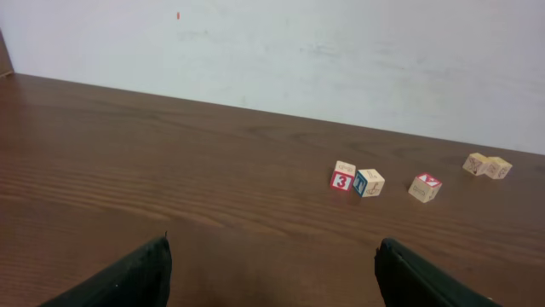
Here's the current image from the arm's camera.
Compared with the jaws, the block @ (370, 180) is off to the right.
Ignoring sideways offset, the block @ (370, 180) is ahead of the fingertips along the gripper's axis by two hundred sixty-three millimetres.
